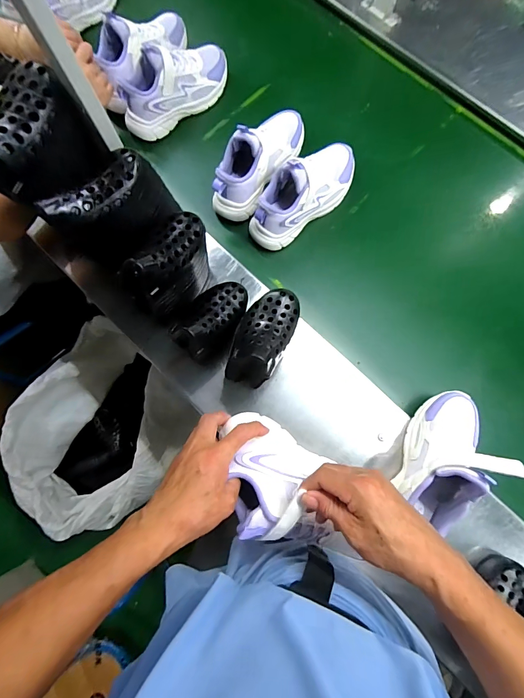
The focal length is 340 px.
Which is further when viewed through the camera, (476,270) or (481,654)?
(476,270)

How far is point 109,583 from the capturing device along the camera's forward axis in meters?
0.290

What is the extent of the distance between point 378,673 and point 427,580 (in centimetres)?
7.8

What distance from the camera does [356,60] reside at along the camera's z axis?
29.23 inches

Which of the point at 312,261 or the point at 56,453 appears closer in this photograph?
the point at 312,261

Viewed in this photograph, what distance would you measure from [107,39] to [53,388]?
817 mm

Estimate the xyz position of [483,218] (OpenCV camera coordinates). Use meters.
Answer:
(0.411, -0.243, 0.640)

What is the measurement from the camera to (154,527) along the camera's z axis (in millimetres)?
324

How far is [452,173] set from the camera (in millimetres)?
663

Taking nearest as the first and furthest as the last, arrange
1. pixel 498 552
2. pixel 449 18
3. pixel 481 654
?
pixel 481 654 < pixel 498 552 < pixel 449 18

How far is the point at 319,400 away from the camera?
1.917 ft

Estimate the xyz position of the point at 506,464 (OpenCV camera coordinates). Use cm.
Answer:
(28.9, 13.6, 40.6)

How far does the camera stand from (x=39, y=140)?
1.328 feet

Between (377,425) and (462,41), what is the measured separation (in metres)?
0.806

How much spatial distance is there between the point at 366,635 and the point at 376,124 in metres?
0.847

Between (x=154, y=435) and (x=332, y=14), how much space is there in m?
1.089

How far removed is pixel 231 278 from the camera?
62.8 cm

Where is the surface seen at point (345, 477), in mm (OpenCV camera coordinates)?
(81, 125, 335)

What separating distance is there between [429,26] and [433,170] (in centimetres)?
34.1

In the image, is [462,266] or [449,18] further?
[449,18]

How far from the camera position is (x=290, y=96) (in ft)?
2.450

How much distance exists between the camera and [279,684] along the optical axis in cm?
23.6

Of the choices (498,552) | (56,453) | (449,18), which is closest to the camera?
(498,552)
